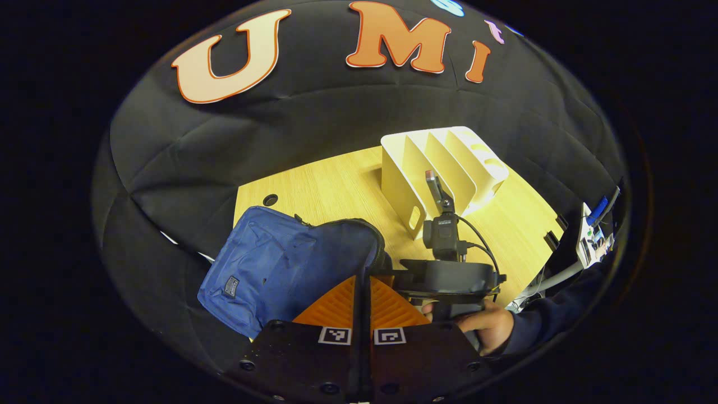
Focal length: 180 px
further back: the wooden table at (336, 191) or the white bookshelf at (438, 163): wooden table
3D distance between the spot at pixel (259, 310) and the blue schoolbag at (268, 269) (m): 0.103
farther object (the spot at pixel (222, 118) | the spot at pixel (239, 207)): spot at pixel (239, 207)
